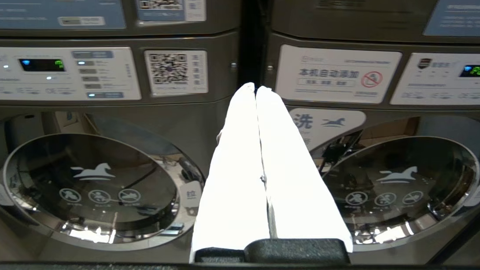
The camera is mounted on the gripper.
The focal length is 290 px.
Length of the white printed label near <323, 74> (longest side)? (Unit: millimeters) 192 mm
